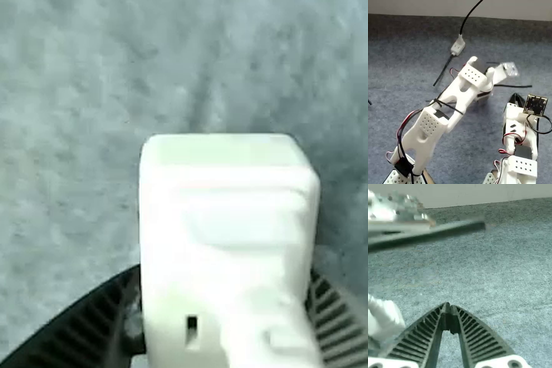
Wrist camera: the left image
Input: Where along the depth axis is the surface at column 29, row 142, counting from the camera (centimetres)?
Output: 13.9
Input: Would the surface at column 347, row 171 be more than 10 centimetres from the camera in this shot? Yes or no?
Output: Yes
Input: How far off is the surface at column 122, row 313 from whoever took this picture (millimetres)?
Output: 114
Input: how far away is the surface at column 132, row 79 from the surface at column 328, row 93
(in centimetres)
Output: 4.4
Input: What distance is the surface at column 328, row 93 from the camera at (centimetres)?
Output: 12.7
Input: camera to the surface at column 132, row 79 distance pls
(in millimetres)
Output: 130
